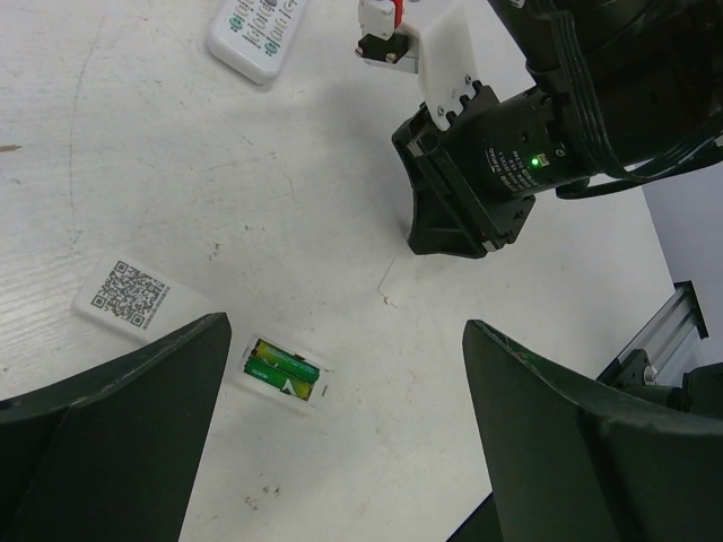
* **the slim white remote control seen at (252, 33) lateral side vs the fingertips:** left
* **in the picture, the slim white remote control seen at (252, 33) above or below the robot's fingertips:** above
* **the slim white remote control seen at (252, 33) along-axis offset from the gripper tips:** 21.8 centimeters
